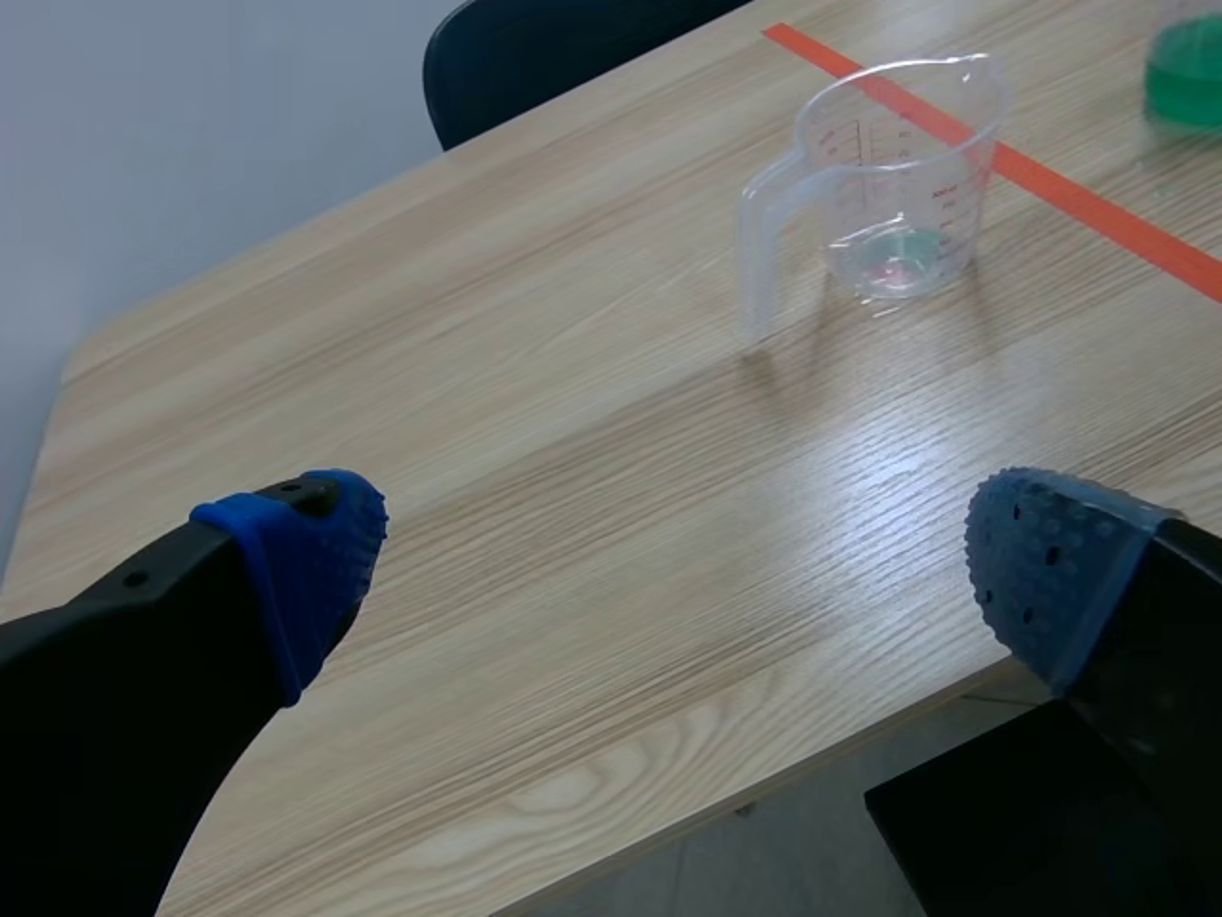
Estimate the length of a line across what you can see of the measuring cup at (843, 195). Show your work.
True size ~ 11.3 cm
Endpoints: (738, 226), (991, 154)
Size in pixels = sqrt((991 - 738)**2 + (226 - 154)**2) = 263 px
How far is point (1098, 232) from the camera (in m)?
0.373
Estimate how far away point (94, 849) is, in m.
0.068
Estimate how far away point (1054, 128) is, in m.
0.430
